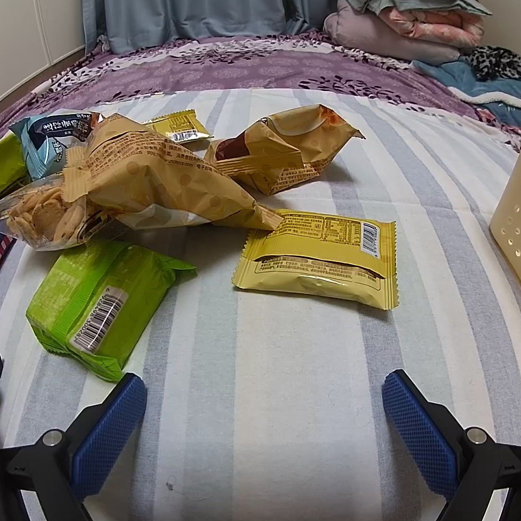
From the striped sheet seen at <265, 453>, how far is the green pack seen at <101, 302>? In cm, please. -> 8.7 centimeters
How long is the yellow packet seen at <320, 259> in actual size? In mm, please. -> 76 millimeters
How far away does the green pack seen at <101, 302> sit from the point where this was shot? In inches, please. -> 4.2 inches
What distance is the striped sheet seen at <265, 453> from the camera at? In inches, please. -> 3.7 inches
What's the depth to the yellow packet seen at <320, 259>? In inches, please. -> 5.2 inches
